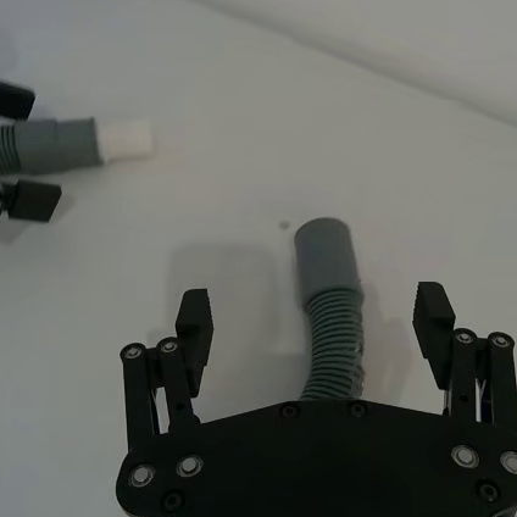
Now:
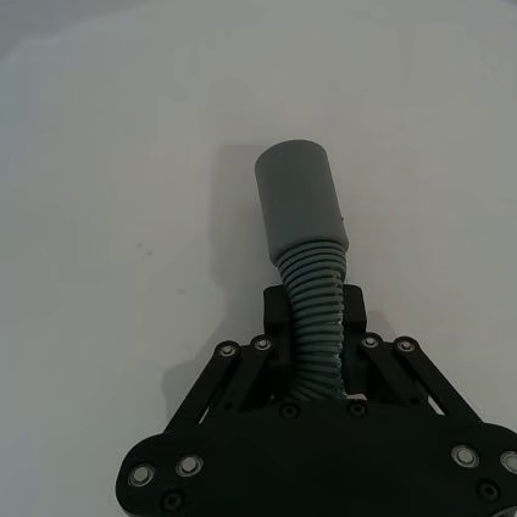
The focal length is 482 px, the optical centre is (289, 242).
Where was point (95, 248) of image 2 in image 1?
[150, 298]
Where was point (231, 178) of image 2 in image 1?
[260, 247]
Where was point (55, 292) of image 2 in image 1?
[115, 333]
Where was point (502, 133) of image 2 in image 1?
[465, 220]
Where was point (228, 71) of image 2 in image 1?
[256, 166]
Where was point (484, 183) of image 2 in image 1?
[454, 256]
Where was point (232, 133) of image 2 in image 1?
[260, 212]
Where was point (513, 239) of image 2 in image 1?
[478, 298]
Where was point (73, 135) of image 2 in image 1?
[131, 209]
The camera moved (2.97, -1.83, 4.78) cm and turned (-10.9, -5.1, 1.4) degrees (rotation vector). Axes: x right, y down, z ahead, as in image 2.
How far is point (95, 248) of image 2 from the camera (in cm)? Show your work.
Same point in image 1: (150, 298)
Lens distortion: small
Without the rotation = (150, 298) rotated by (10.9, 5.1, -1.4) degrees = (196, 209)
Shift in x = 196 − 95 = 101 px
Pixels from centre = 196 − 289 = -93 px
Depth = (focal length × move right − pixels from centre × move ahead) ÷ shift = (482 × 2.97 − (-93) × 4.78) ÷ 101 = (1431.54 − (-444.54)) ÷ 101 = 1876.08 ÷ 101 = 18.6 cm
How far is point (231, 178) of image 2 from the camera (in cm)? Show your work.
Same point in image 1: (260, 247)
Lens distortion: small
Without the rotation = (260, 247) rotated by (10.9, 5.1, -1.4) degrees = (302, 155)
Shift in x = 302 − 231 = 71 px
Pixels from centre = 302 − 289 = 13 px
Depth = (focal length × move right − pixels from centre × move ahead) ÷ shift = (482 × 2.97 − 13 × 4.78) ÷ 71 = (1431.54 − 62.14) ÷ 71 = 1369.4 ÷ 71 = 19.3 cm
